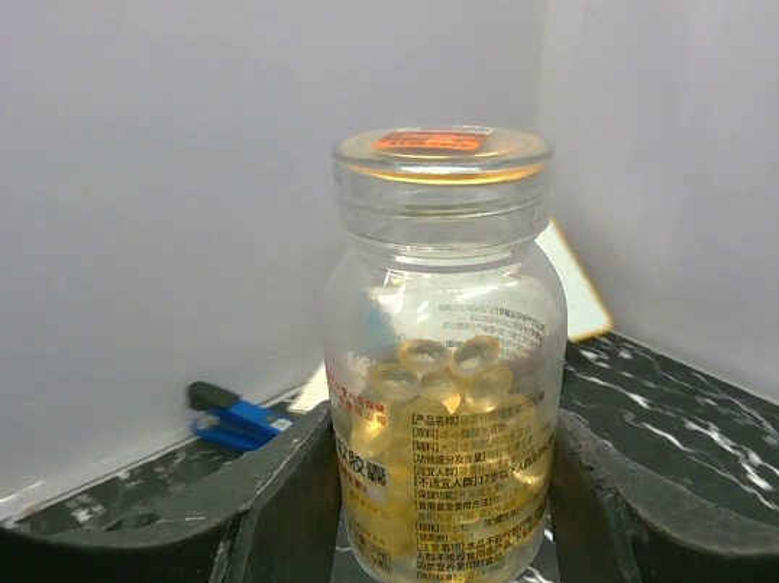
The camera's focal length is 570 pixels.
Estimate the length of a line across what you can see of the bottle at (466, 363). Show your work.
True size ≈ 4.5 cm
Edge pixels: (326, 363), (562, 363)
Size in pixels = 562 - 326 = 236 px
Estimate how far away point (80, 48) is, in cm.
48.1
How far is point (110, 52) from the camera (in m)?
0.49
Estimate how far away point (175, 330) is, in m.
0.62
